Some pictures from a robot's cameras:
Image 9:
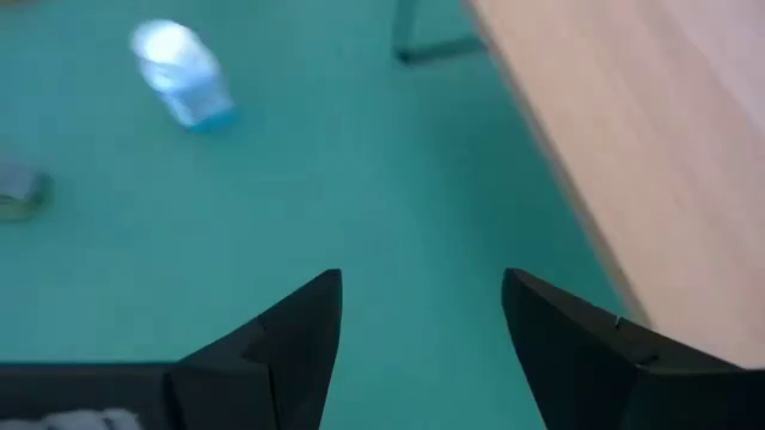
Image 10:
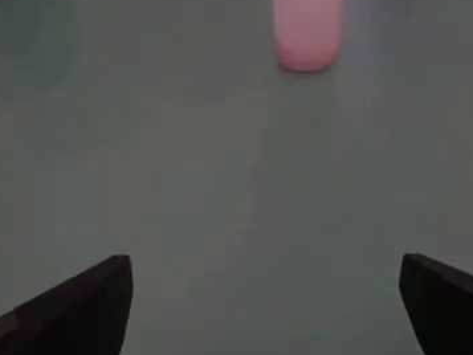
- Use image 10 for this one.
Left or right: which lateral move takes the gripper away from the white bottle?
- Left
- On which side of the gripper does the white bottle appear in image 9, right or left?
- Left
